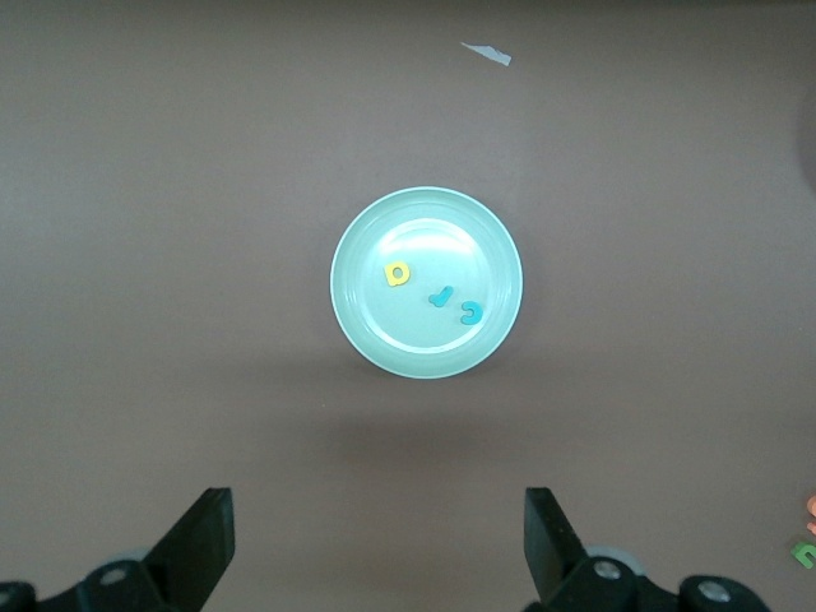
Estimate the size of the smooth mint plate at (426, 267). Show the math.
Physical size ≈ 19.7 cm
Edge pixels: (330, 283), (522, 283)
Size in the image = 522 - 330 = 192 px
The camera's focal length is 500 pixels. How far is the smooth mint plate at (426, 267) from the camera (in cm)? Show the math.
Distance = focal length * physical size / size in the image = 500 * 19.7 / 192 = 51.3 cm
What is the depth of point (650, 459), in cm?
54.8
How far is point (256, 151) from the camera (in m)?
0.524
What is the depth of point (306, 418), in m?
0.546
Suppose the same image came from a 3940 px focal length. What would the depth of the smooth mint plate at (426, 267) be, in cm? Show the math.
Distance = focal length * physical size / size in the image = 3940 * 19.7 / 192 = 404.3 cm
